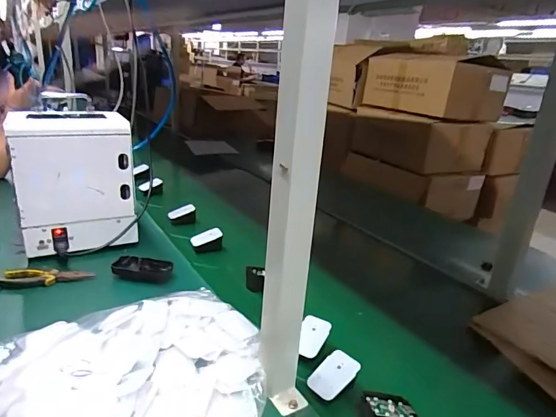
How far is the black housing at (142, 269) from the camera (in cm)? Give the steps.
Edge pixels: (111, 265), (173, 273)
Real size ≈ 12.4 cm
Size in the image = √((173 - 111)² + (273 - 265)²) = 63 px
Focal length ≈ 400 px
Distance from the camera = focal length · real size / size in the image = 400 · 12.4 / 63 = 78.7 cm
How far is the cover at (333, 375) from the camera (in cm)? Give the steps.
Edge pixels: (350, 356), (316, 394)
Real size ≈ 6.9 cm
Size in the image = √((350 - 316)² + (394 - 356)²) = 51 px
Distance from the camera = focal length · real size / size in the image = 400 · 6.9 / 51 = 54.1 cm
